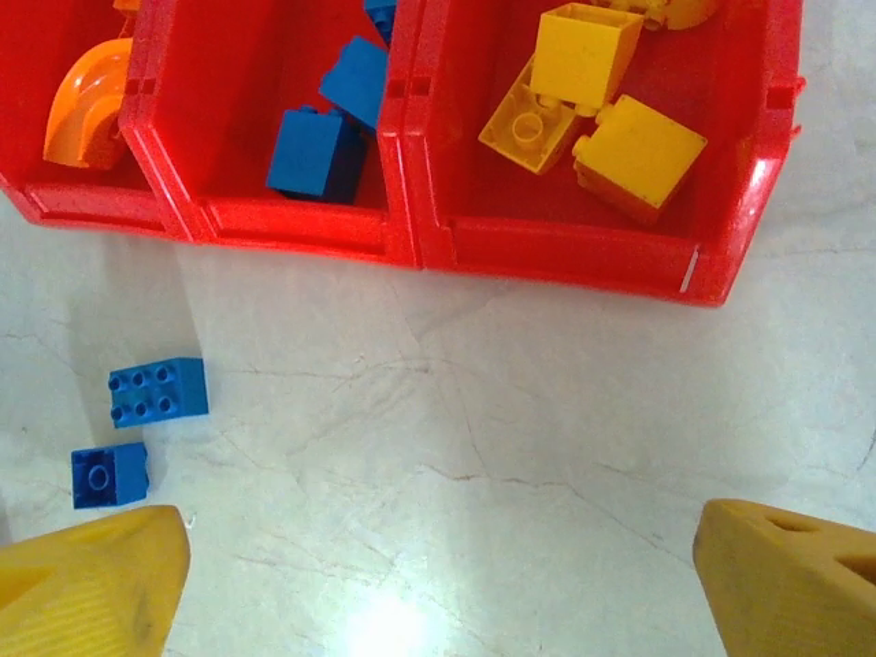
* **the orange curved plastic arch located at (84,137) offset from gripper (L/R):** left: 0.19 metres
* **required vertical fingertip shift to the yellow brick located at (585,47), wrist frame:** up: 0.08 metres
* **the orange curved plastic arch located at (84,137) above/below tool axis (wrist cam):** up: 0.04 metres
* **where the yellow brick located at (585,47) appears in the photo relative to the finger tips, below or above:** above
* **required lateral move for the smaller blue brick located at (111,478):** left
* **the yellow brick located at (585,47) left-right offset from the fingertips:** right: 0.06 metres
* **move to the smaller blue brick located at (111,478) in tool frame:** left: 0.17 metres / down: 0.13 metres / forward: 0.15 metres
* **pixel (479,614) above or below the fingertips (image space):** below
